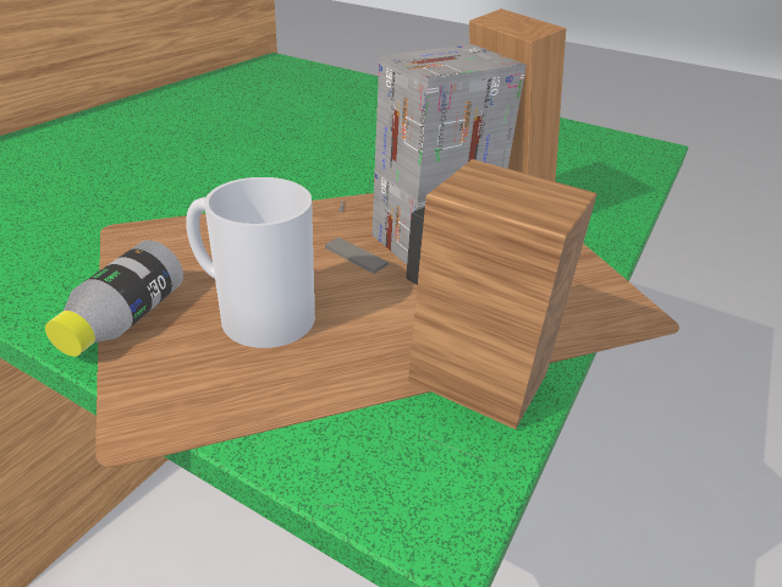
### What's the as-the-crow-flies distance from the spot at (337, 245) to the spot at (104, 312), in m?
0.219

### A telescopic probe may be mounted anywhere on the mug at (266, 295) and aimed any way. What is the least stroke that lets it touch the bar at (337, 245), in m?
0.070

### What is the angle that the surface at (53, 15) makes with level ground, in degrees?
90

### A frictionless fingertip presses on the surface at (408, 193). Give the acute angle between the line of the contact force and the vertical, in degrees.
90

